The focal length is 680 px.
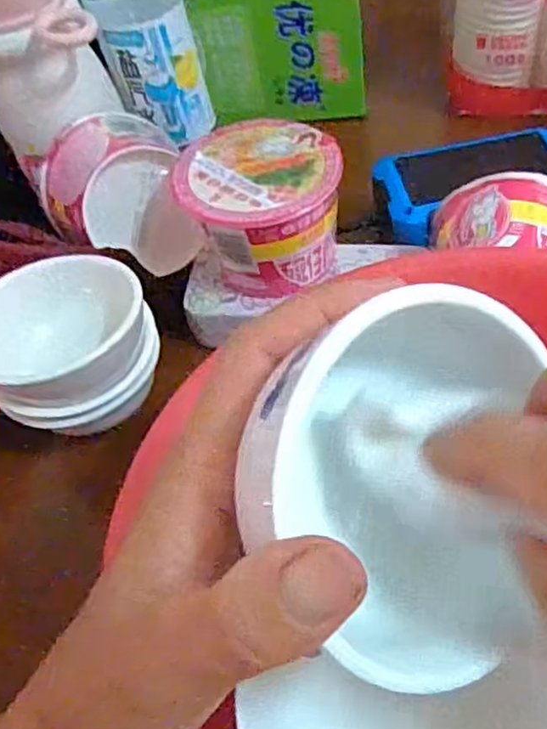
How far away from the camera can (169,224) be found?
48.0 cm

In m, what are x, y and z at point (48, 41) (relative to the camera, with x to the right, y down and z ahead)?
(-0.124, -0.183, 0.451)

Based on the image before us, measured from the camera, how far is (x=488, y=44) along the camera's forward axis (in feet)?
1.810

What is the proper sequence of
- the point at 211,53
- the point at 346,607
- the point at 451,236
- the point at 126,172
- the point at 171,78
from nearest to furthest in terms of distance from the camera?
the point at 346,607 → the point at 451,236 → the point at 126,172 → the point at 171,78 → the point at 211,53

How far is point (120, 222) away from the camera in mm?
462

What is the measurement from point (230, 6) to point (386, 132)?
0.173 m

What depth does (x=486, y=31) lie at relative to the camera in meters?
0.547

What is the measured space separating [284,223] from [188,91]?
19.8 centimetres

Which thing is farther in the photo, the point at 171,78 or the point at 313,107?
the point at 313,107

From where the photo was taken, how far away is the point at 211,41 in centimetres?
58.9

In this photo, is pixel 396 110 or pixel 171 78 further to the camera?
pixel 396 110

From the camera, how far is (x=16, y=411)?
15.60 inches

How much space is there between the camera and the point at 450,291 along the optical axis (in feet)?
0.535

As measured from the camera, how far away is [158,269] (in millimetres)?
471

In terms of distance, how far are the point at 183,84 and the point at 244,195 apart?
0.561 feet

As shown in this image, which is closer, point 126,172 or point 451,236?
point 451,236

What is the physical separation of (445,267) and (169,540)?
0.248 metres

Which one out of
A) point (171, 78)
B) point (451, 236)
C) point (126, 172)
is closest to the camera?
point (451, 236)

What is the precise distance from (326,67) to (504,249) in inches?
12.18

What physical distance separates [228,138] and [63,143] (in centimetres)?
10.9

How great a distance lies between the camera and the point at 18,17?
44.9 centimetres

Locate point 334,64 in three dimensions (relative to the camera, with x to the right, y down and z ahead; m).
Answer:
(0.057, -0.245, 0.603)

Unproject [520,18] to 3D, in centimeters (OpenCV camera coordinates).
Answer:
(19.3, -26.1, 53.2)
